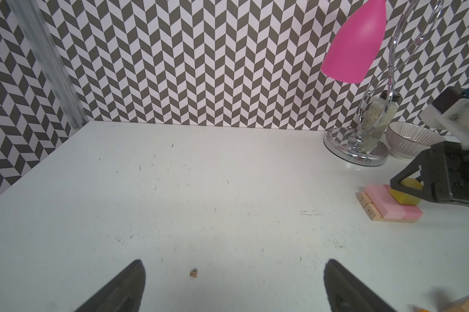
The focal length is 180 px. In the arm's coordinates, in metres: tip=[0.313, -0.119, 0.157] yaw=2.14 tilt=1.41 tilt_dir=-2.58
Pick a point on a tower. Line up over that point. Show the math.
Tower: at (388, 210)
Where the gripper would land: below the picture
Error right in the picture ≈ 0.263 m
Error up in the picture ≈ 0.148 m
Picture right, in the arm's axes = (cos(yaw), sin(yaw)) = (cos(2.14), sin(2.14)) = (-0.539, 0.842)
Picture up, in the arm's axes = (-sin(yaw), cos(yaw)) = (-0.842, -0.539)
Move = error right × picture right + error up × picture up = 0.263 × (-0.539, 0.842) + 0.148 × (-0.842, -0.539) = (-0.266, 0.142) m
New position = tip + move = (0.313, -0.119) + (-0.266, 0.142) = (0.047, 0.023) m
Length of the move = √((-0.266)² + 0.142²) = 0.302 m
Already lined up (within 0.02 m)? 0.302 ≥ 0.02, so no
